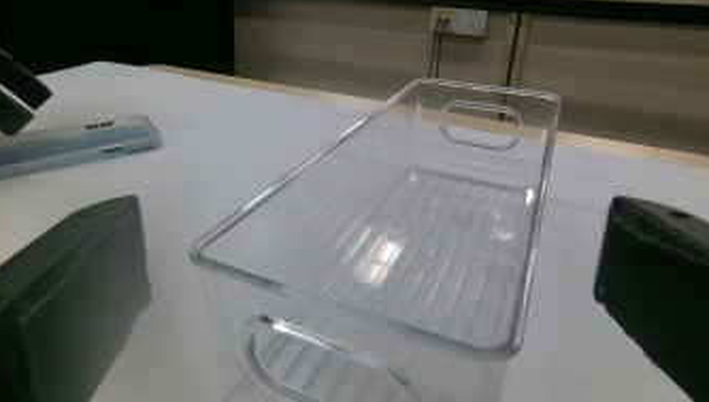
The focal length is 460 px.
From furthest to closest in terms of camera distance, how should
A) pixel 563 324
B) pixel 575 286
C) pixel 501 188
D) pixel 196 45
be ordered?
pixel 196 45
pixel 501 188
pixel 575 286
pixel 563 324

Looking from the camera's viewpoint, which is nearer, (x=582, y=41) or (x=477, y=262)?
(x=477, y=262)

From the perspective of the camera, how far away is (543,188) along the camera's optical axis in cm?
18.8

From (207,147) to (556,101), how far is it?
27.9cm

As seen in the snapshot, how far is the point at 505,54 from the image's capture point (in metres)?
1.467

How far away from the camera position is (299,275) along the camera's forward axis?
0.219 m

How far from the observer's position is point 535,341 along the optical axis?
21.9cm

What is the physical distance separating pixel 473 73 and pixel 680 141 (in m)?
0.625

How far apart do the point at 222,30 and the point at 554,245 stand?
4.500 feet

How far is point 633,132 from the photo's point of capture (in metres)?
1.432

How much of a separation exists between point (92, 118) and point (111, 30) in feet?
2.486

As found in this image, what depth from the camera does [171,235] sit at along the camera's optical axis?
0.283 meters

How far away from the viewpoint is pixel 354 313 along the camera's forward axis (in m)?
0.122

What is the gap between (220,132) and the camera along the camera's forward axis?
1.429 ft

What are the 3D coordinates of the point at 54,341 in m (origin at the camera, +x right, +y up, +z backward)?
(-0.040, -0.019, -0.059)

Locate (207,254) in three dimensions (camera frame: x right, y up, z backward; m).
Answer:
(-0.048, -0.017, -0.148)

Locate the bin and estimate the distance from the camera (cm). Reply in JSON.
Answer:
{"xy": [388, 245], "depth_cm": 28.2}

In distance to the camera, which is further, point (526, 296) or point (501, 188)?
point (501, 188)
